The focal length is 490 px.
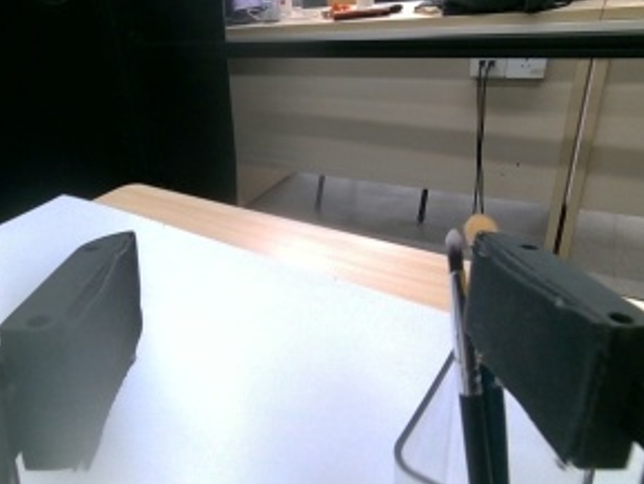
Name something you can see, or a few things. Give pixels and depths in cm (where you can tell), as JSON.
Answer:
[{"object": "brush", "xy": [462, 333]}, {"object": "holder", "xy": [431, 447], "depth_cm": 15.8}]

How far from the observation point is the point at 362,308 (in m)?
0.353

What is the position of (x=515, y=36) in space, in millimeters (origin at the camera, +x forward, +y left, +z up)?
(902, -343, 368)

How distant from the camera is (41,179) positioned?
4.363 feet

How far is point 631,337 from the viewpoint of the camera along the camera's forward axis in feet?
0.224

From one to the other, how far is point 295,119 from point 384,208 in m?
0.567

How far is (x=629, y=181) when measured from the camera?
1295 mm

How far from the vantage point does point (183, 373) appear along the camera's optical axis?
303 mm

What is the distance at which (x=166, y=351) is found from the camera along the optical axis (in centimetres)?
32.2

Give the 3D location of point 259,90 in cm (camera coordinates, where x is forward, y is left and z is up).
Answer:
(166.3, 21.9, 52.8)

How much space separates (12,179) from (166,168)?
46.9 cm

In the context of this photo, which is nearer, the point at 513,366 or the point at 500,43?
the point at 513,366

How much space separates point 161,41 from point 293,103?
1.552ft

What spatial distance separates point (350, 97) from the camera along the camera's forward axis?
1.522 m

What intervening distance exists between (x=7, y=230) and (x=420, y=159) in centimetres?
123.4

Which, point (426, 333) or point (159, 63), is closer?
point (426, 333)

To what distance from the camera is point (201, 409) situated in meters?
0.278

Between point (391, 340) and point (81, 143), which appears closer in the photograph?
point (391, 340)
